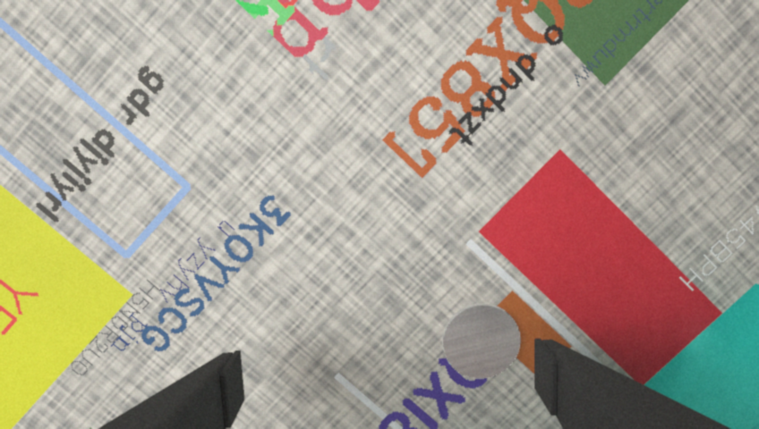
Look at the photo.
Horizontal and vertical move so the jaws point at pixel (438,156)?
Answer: 0.016m right, then 0.059m up
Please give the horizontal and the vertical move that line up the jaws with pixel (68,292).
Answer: 0.102m left, then 0.015m up
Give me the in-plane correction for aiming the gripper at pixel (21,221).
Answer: 0.114m left, then 0.039m up
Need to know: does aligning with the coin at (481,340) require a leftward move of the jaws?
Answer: no
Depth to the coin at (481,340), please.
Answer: 0.168m
